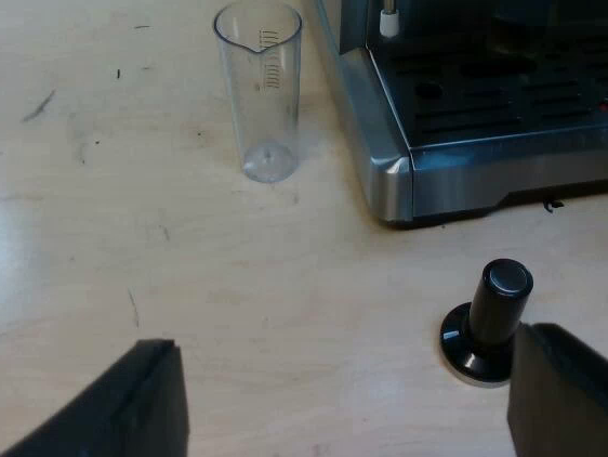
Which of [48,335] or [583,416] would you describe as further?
[48,335]

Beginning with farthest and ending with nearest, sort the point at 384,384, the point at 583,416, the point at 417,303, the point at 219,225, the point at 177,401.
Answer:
the point at 219,225, the point at 417,303, the point at 384,384, the point at 177,401, the point at 583,416

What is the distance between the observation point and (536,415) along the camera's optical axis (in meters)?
0.106

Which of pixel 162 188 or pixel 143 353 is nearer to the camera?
pixel 143 353

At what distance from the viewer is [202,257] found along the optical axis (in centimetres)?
41.5

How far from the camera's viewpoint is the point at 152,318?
38.5cm

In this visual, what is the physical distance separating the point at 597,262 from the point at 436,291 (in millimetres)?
107

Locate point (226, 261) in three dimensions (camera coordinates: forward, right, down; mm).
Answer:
(413, -48, 21)

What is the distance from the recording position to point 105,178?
46.1 centimetres

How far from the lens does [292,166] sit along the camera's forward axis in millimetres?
460

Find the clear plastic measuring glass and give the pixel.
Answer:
[264,92]

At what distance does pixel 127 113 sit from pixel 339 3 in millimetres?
180

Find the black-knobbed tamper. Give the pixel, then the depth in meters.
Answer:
[488, 320], 0.332 meters

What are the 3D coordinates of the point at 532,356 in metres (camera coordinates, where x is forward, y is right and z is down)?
(0.106, 0.037, 0.021)

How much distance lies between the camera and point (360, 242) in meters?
0.422

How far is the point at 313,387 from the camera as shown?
1.168 feet

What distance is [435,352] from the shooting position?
0.369 metres

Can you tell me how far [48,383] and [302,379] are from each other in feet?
0.447

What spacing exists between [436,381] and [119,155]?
0.272 m
